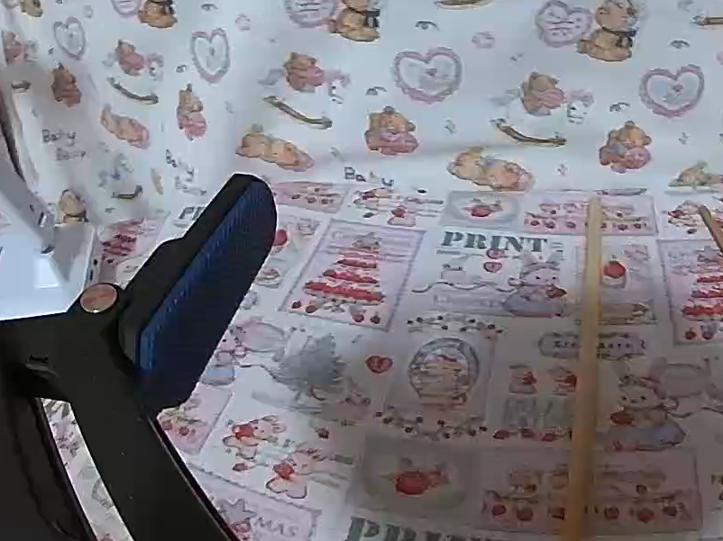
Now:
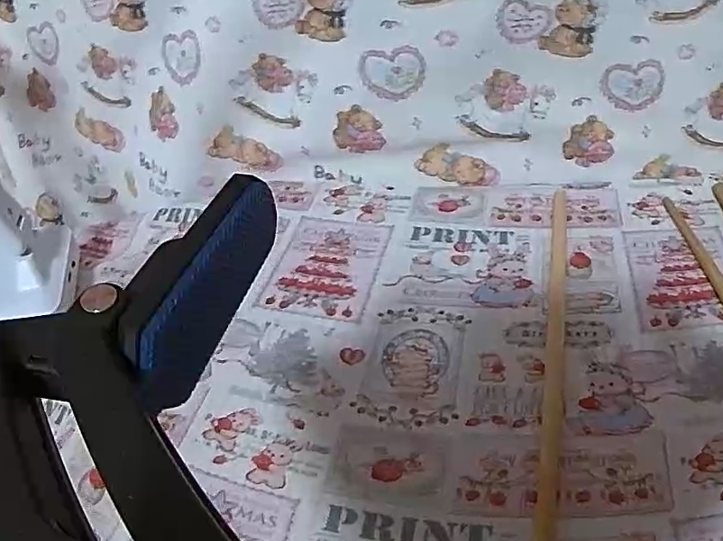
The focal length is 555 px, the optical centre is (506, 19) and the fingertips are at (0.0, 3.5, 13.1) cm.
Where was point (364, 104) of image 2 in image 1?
[397, 106]
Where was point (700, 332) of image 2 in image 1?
out of view
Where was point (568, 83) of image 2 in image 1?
[606, 87]
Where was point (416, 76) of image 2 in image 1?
[452, 79]
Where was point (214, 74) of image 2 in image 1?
[243, 72]
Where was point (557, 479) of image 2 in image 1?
[585, 495]
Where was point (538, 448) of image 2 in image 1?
[567, 463]
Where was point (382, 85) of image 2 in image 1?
[416, 87]
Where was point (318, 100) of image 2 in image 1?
[350, 101]
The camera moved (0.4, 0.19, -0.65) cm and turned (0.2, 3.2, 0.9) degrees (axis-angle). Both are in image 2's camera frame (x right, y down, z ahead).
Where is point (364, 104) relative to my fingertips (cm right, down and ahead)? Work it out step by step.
Match in image 1: (397, 106)
Lens distortion: small
With the camera's turn undone = (397, 106) rotated by (-0.2, -3.2, -0.9) degrees = (366, 111)
Parallax in y = 111 - 104 = 7 px, too small to triangulate
Estimated depth ≈ 29.9 cm
Right of the camera ≈ -7.9 cm
Down from the camera ≈ 4.8 cm
From the fingertips = (right, down, depth) - fingertips = (-7.9, 4.8, 29.9) - (0.0, 3.5, 13.1) = (-7.9, 1.3, 16.8) cm
If I closed now, would that point be between the fingertips? no
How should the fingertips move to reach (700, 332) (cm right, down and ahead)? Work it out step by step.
Match in image 1: out of view, so can't triangulate
Estimated depth ≈ 20.0 cm
Right of the camera ≈ 8.3 cm
Down from the camera ≈ 13.5 cm
From the fingertips = (right, down, depth) - fingertips = (8.3, 13.5, 20.0) - (0.0, 3.5, 13.1) = (8.3, 10.0, 6.9) cm
If I closed now, would that point be between the fingertips? no
